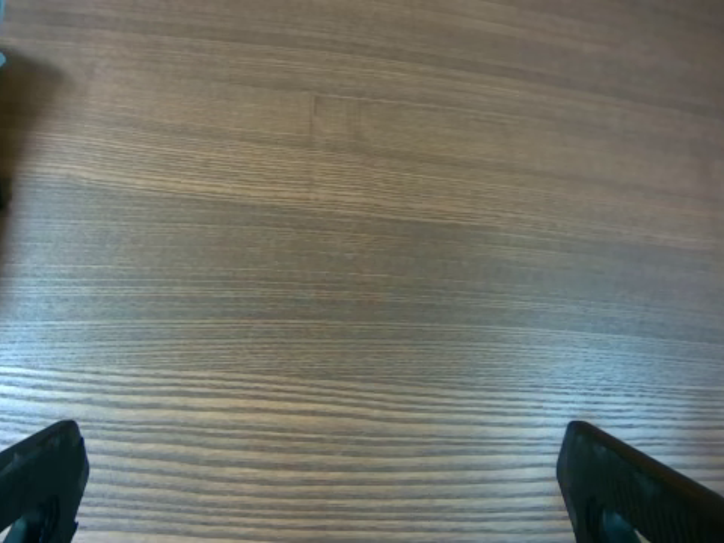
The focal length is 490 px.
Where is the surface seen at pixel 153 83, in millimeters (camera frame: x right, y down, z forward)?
(-153, -138, 348)

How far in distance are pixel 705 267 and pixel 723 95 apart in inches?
8.36

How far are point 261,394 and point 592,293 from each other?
0.870 feet

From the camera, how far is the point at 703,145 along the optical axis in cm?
48.9

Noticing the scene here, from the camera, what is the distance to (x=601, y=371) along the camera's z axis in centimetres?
37.1

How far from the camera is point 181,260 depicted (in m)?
0.31

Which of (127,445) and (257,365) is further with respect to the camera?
(257,365)

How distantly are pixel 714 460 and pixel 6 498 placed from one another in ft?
1.46

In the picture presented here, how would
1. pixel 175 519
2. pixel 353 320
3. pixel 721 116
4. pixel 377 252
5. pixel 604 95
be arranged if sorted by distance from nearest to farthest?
pixel 175 519 → pixel 353 320 → pixel 377 252 → pixel 604 95 → pixel 721 116

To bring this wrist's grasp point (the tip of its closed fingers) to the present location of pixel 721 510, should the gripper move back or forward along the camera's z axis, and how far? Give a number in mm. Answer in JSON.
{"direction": "back", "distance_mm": 30}

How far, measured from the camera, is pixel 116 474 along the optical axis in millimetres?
260

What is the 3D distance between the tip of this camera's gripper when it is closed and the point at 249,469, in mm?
211

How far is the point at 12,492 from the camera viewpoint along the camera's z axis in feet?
0.23

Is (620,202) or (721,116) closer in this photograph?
(620,202)

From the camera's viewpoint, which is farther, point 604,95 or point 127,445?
point 604,95

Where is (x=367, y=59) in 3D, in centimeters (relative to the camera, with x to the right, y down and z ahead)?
(0.4, -17.8, 41.1)

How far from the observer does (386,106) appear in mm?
400

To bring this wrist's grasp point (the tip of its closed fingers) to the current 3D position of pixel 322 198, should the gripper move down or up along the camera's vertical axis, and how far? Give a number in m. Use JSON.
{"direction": "up", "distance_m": 0.087}

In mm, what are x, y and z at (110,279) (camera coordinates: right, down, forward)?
(-156, 5, 293)

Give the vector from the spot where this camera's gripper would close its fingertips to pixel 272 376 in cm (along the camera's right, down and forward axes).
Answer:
(-4.9, 3.1, 20.8)

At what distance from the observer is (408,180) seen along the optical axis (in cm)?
38.1

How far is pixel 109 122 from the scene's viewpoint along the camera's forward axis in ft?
1.08

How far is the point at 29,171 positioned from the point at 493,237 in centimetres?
33.0

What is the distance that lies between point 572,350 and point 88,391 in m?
0.33

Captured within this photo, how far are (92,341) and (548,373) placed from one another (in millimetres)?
305

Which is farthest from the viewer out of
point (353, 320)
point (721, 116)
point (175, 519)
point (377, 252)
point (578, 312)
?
point (721, 116)

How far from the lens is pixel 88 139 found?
32.0cm
